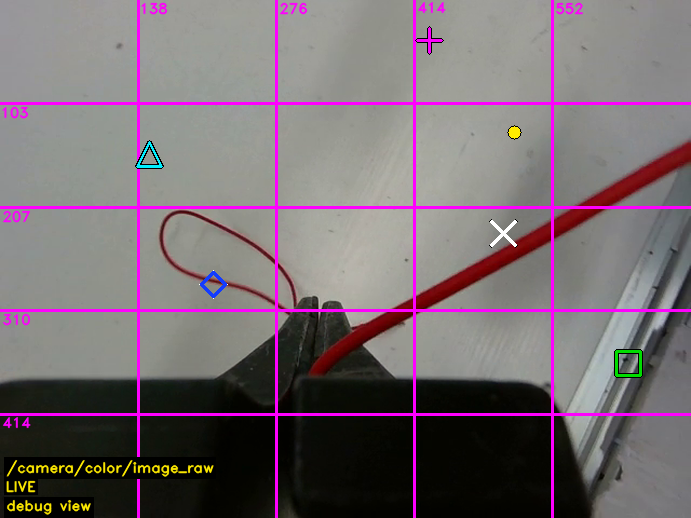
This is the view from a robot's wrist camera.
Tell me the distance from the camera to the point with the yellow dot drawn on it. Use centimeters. 34.1
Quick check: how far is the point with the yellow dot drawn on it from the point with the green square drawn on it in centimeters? 19.8
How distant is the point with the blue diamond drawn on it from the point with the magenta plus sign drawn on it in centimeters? 27.5
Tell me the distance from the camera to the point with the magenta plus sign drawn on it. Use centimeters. 35.8
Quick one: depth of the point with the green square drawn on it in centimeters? 31.3
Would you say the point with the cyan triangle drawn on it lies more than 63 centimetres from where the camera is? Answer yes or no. no
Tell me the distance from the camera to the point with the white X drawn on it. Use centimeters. 33.3
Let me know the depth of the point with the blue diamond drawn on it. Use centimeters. 35.1
